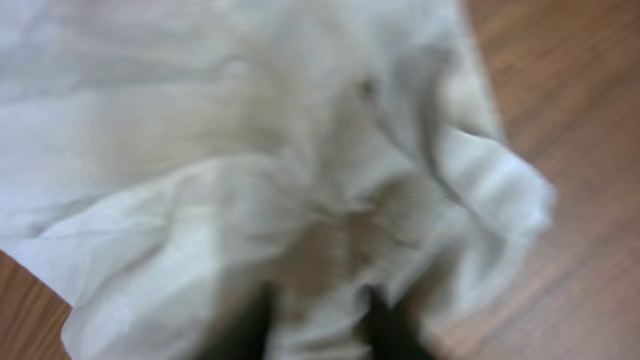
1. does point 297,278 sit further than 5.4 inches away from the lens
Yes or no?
Yes
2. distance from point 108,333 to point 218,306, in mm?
Approximately 71 millimetres
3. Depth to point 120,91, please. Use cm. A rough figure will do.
Approximately 19 centimetres
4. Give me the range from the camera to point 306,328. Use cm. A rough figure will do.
Approximately 20 centimetres
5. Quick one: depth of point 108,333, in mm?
Approximately 199 millimetres
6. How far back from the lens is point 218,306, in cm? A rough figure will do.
Approximately 20 centimetres
